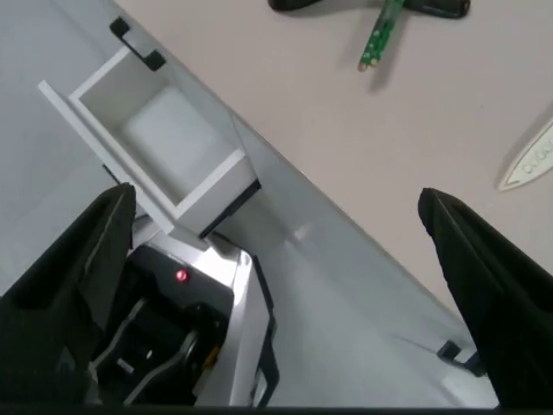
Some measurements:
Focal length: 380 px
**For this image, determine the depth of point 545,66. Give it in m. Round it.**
0.35 metres.

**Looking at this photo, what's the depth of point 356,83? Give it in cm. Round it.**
35 centimetres.

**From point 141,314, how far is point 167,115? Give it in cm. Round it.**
49 centimetres.

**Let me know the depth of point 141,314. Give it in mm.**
915 millimetres.

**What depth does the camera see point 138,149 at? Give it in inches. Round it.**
30 inches.

